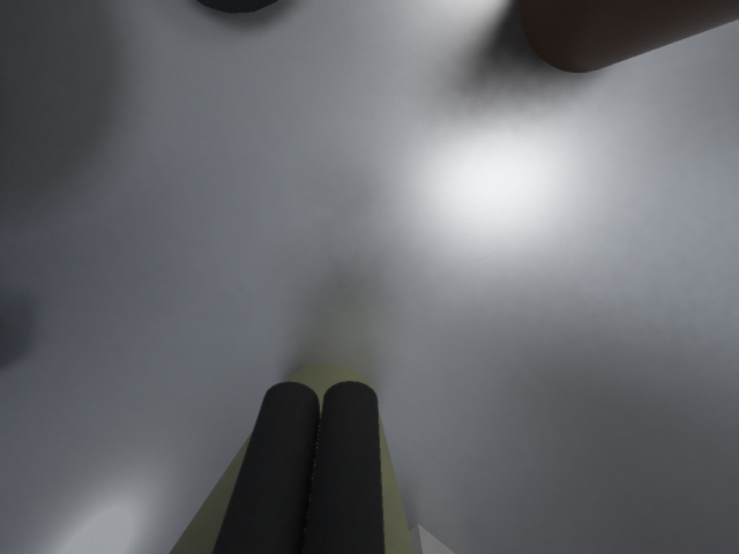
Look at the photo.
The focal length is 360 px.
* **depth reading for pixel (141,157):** 139 millimeters.
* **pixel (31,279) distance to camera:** 149 millimeters.
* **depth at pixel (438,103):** 136 millimeters.
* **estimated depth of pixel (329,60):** 132 millimeters.
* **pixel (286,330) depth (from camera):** 155 millimeters.
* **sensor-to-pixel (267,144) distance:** 139 millimeters.
